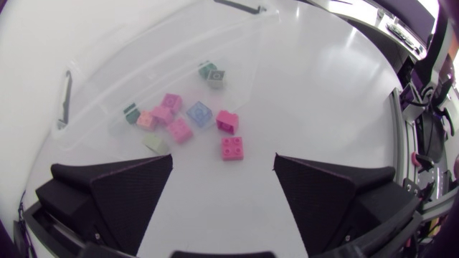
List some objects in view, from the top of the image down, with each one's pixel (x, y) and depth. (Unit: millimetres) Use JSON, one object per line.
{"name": "pink toy brick", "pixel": [226, 121], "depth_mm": 249}
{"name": "pink toy brick", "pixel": [232, 147], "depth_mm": 239}

